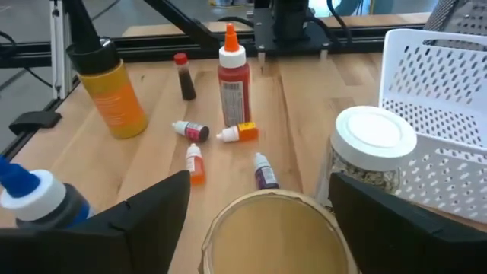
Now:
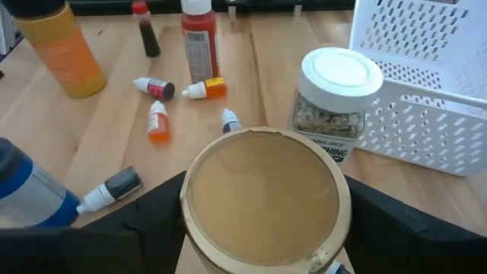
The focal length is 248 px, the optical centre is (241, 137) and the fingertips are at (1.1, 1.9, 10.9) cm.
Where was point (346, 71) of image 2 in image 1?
[380, 131]
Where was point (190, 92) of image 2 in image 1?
[224, 135]
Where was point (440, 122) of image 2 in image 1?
[481, 176]
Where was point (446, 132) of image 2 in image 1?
out of view
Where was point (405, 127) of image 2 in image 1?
[442, 179]
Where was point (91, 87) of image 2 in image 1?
[135, 129]
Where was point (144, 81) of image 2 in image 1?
[182, 124]
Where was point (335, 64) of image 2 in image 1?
[368, 124]
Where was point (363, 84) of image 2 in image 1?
[397, 145]
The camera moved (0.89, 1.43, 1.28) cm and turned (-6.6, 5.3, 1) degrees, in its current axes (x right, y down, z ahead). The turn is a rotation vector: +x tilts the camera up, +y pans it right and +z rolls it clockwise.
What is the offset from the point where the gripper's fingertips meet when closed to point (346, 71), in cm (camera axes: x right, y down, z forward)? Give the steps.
Match in image 1: (380, 131)
Lens distortion: small
With the camera's turn undone = (380, 131) rotated by (6.6, -5.3, -1) degrees = (352, 101)
Disparity in y = 101 - 71 = 30 px
Pixels from centre = 101 - 137 = -36 px
Depth = (focal length * move down - pixels from centre * move ahead) / disparity = (248 * 1.43 - (-36) * 1.28) / 30 = (354.64 - (-46.08)) / 30 = 400.72 / 30 = 13.4 cm
Right of the camera = (x - centre x) * depth / focal length = (346 - 241) * 13.4 / 248 = 5.7 cm
Down from the camera = (y - centre y) * depth / focal length = (71 - 137) * 13.4 / 248 = -3.6 cm
Offset = (right, down, depth) - fingertips = (5.7, -3.6, 13.4) - (1.1, 1.9, 10.9) = (4.6, -5.5, 2.5) cm
Between the fingers? no
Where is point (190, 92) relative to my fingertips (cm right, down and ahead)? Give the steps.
Match in image 1: (224, 135)
Lens distortion: small
With the camera's turn undone = (224, 135) rotated by (6.6, -5.3, -1) degrees = (200, 107)
Disparity in y = 107 - 92 = 15 px
Pixels from centre = 107 - 137 = -30 px
Depth = (focal length * move down - pixels from centre * move ahead) / disparity = (248 * 1.43 - (-30) * 1.28) / 15 = (354.64 - (-38.4)) / 15 = 393.04 / 15 = 26.2 cm
Right of the camera = (x - centre x) * depth / focal length = (190 - 241) * 26.2 / 248 = -5.4 cm
Down from the camera = (y - centre y) * depth / focal length = (92 - 137) * 26.2 / 248 = -4.8 cm
Offset = (right, down, depth) - fingertips = (-5.4, -4.8, 26.2) - (1.1, 1.9, 10.9) = (-6.5, -6.7, 15.3) cm
Between the fingers? no
